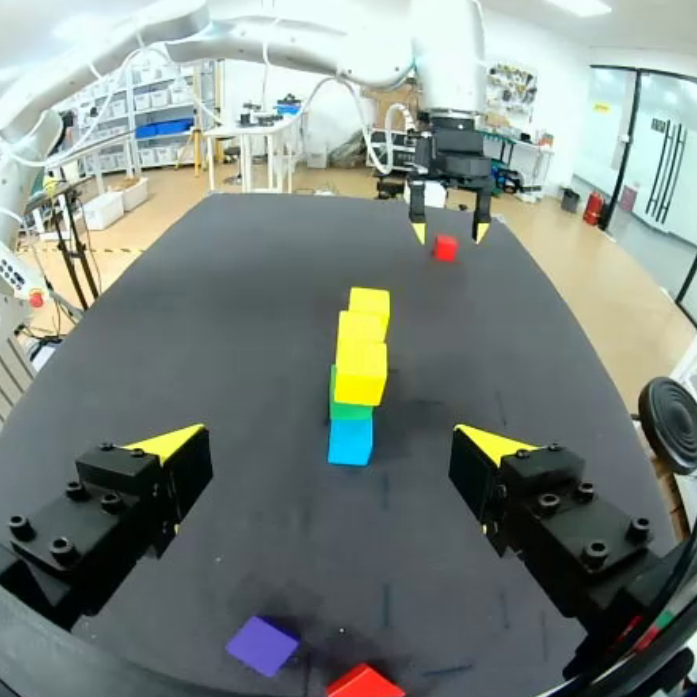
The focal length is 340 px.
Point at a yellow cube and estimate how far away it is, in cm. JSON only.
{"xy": [361, 363], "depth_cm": 20.4}
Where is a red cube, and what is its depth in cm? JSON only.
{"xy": [447, 244], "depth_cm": 49.3}
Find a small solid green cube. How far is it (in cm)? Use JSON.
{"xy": [338, 411], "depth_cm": 23.2}
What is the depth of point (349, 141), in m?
3.82
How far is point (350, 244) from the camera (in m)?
0.53
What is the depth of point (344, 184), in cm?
334.2
